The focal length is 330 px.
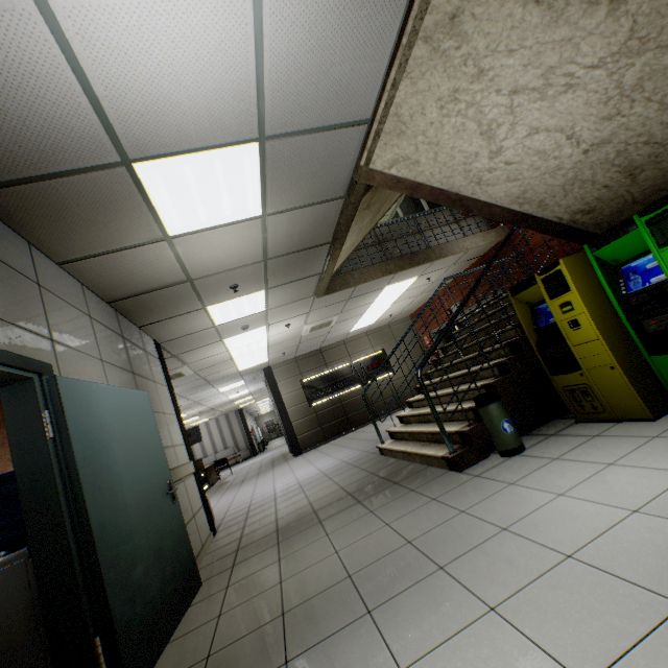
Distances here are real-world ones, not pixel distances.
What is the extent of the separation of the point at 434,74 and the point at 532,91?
731mm

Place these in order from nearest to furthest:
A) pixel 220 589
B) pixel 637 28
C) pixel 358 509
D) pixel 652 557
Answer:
pixel 652 557 → pixel 637 28 → pixel 220 589 → pixel 358 509

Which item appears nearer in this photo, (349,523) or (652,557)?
(652,557)

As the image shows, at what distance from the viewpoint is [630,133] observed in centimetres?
262

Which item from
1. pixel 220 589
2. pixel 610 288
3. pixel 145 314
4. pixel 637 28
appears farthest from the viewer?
pixel 145 314

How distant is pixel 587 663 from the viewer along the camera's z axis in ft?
3.84

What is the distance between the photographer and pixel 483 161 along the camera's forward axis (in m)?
3.09

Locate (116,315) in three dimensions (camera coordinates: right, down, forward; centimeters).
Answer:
(-277, -23, 425)

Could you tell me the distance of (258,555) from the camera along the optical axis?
3535 millimetres

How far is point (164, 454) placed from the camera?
351 cm

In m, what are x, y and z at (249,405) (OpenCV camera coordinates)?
(-5.92, 5.04, 23.53)

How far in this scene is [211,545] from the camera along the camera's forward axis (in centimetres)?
470

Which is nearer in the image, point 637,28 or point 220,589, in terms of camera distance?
point 637,28

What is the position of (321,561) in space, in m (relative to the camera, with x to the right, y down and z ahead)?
(-0.10, 1.90, 2.80)

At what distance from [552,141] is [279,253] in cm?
314

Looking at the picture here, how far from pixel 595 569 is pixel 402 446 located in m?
3.63

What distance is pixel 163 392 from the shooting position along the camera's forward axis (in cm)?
514

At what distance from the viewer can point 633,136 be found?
2.64m

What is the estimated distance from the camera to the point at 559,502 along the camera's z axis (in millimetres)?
2219

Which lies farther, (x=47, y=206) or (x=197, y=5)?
(x=47, y=206)

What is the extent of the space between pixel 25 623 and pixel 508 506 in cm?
319

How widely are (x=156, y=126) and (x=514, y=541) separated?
3494mm

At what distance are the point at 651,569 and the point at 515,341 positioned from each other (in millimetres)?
2988
